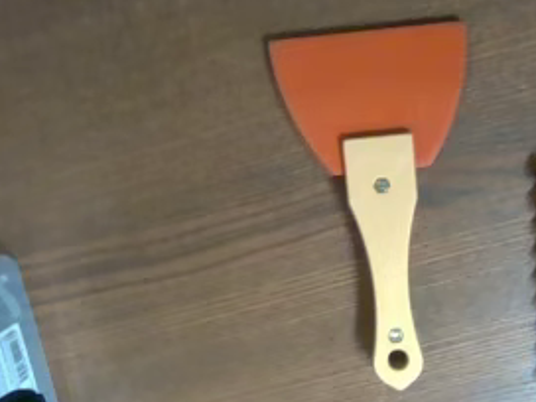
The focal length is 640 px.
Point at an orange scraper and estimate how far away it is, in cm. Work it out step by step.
Pixel: (369, 81)
Opposite edges: (366, 30), (403, 387)
Size in pixels = sqrt((403 - 366)^2 + (387 - 30)^2) = 359 px
True size ≈ 18.1 cm
Depth = focal length * true size / size in pixels = 640 * 18.1 / 359 = 32.3 cm
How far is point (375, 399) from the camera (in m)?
0.342
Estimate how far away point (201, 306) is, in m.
0.342
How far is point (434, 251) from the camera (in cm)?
33.4
